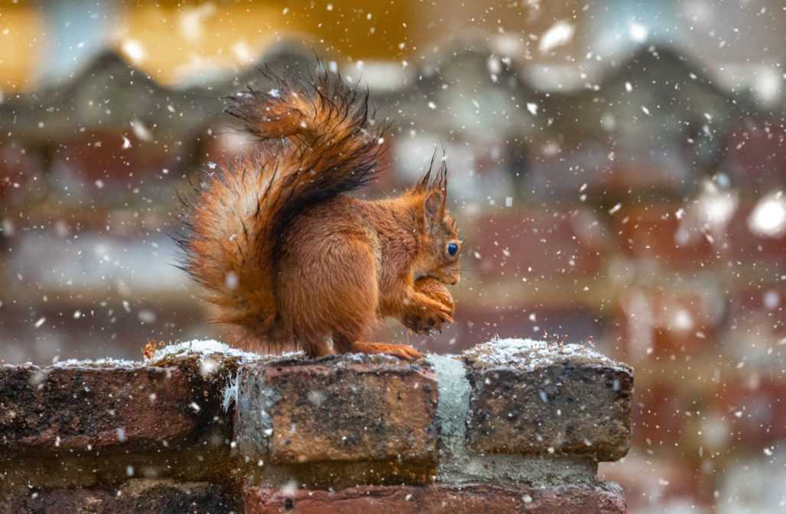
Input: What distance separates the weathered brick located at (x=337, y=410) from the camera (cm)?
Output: 111.2cm
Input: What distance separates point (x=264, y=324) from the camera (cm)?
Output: 120.7cm
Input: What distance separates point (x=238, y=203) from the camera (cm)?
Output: 121.2cm
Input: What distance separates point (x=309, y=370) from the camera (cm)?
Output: 111.3cm
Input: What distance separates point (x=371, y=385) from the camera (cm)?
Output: 111.7cm
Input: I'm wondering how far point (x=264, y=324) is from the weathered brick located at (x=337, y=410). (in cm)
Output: 11.7cm
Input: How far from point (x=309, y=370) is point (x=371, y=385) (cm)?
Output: 3.9cm
